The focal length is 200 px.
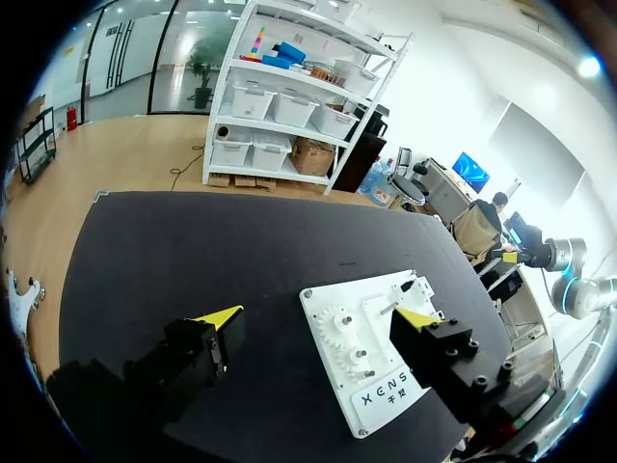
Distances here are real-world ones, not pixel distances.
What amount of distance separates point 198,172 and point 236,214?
52.03 inches

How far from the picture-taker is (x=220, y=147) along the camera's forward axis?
117.4 centimetres

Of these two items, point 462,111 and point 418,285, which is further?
point 462,111

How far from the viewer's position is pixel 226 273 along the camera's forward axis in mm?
270

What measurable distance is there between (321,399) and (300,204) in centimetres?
38.4

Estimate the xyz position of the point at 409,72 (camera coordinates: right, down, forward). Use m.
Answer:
(0.994, -1.769, 1.502)

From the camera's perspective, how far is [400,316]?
93 mm

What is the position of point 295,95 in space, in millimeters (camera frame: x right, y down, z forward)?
(-150, -950, 1139)

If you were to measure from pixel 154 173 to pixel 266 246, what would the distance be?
146.0 centimetres

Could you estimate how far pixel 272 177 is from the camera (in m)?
1.572

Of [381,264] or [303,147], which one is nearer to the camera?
[381,264]

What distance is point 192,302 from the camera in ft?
0.717

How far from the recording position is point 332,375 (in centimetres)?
22.6

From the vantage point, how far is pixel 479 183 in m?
2.245

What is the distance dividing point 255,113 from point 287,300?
123.0 cm

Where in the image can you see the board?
(381, 395)

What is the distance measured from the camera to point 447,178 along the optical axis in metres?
2.403

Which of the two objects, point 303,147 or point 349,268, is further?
point 303,147
